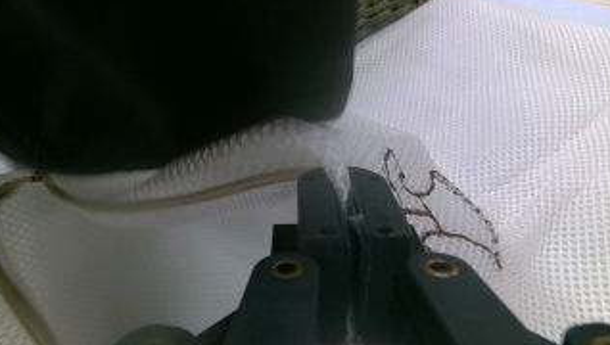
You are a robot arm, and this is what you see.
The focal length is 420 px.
The distance from the camera to the tan drawstring seen at (0, 280) is 16.9 cm.
Looking at the spot at (298, 317) and the spot at (399, 18), the one further back is the spot at (399, 18).
The camera's distance to the spot at (292, 236) comes out to 8.9 cm.
